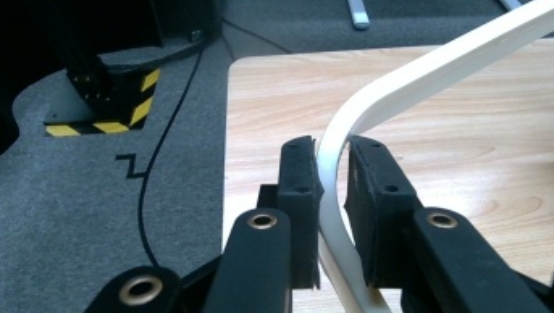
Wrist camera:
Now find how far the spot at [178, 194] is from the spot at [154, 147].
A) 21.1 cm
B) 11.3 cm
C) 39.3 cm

A

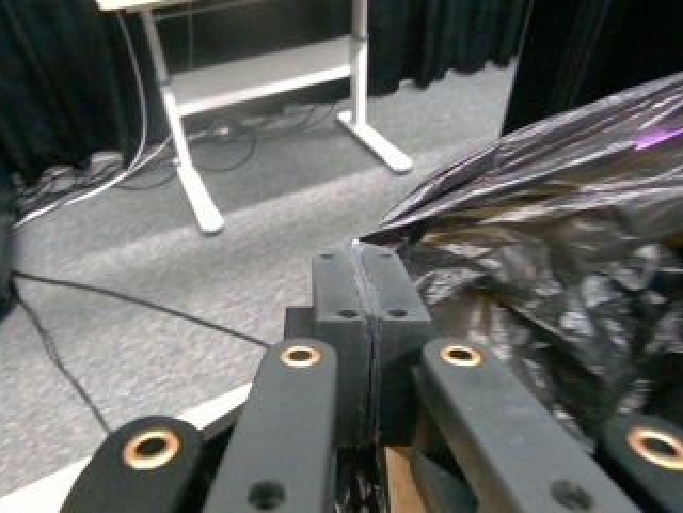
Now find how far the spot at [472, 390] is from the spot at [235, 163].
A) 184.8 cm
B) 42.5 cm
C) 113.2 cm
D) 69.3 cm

A

